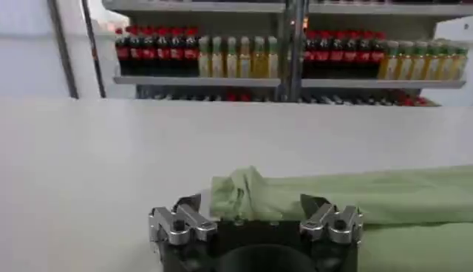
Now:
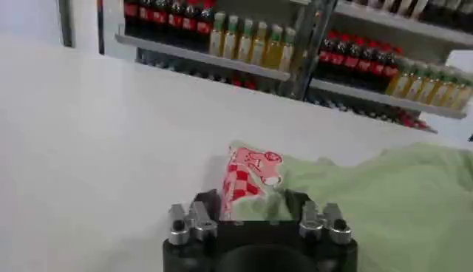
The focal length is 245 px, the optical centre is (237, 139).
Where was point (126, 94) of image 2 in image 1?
[121, 128]
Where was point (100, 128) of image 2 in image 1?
[100, 161]
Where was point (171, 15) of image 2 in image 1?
[159, 49]
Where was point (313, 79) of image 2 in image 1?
[304, 79]
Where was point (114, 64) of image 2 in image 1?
[110, 105]
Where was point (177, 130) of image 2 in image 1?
[167, 151]
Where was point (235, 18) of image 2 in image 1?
[218, 39]
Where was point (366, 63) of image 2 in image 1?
[351, 53]
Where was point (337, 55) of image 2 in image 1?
[321, 52]
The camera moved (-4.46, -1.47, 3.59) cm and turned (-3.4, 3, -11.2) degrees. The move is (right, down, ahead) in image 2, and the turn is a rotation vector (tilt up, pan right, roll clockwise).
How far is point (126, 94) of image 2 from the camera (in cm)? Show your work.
Same point in image 1: (121, 128)
Lens distortion: small
Corrected for the turn = (121, 128) rotated by (3.4, -3, 11.2) degrees = (110, 89)
Disparity in x = 110 - 126 = -16 px
Pixels from centre = 110 - 237 = -127 px
Depth = (focal length · move right - pixels from centre · move ahead) / disparity = (245 · (-4.46) - (-127) · 3.59) / (-16) = (-1092.7 - (-455.93)) / (-16) = -636.77 / (-16) = 39.8 cm
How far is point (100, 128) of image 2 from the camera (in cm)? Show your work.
Same point in image 1: (100, 161)
Lens distortion: small
Corrected for the turn = (100, 161) rotated by (3.4, -3, 11.2) degrees = (82, 118)
Disparity in x = 82 - 100 = -18 px
Pixels from centre = 82 - 237 = -155 px
Depth = (focal length · move right - pixels from centre · move ahead) / disparity = (245 · (-4.46) - (-155) · 3.59) / (-18) = (-1092.7 - (-556.45)) / (-18) = -536.25 / (-18) = 29.8 cm
